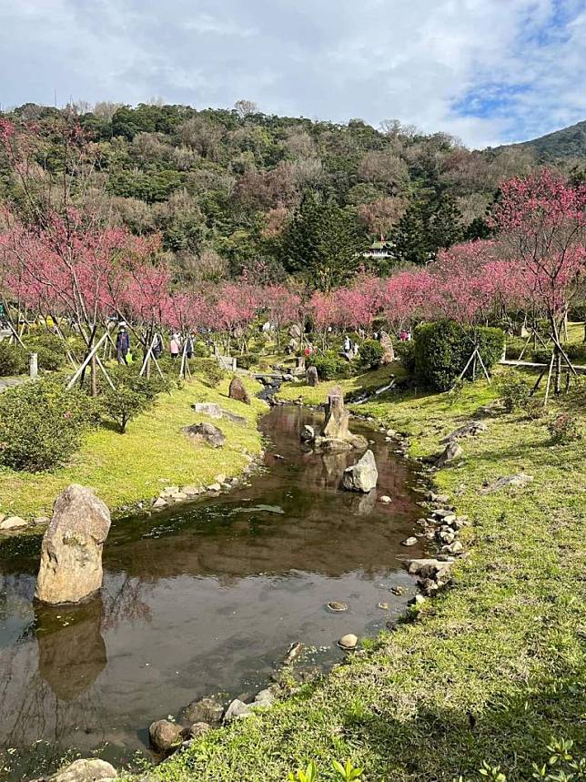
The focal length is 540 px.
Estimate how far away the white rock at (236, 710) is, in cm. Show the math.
Opposite edges: (224, 713), (250, 713)
Physical size ~ 32.2 cm
Size in the image = 250 - 224 = 26 px
Distance from the camera = focal length * physical size / size in the image = 540 * 32.2 / 26 = 668.8 cm
